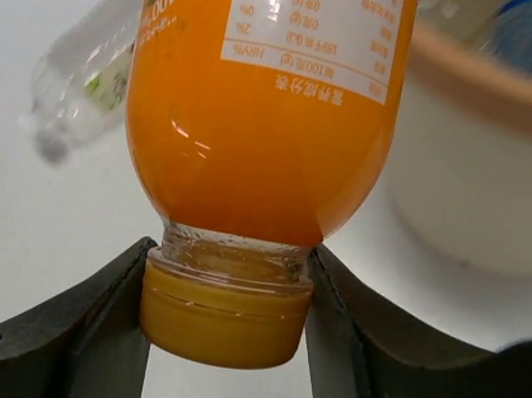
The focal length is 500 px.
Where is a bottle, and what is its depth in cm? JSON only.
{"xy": [273, 43], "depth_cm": 9.9}
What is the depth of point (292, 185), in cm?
10.3
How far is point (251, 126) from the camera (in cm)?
10.0
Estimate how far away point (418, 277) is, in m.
0.40
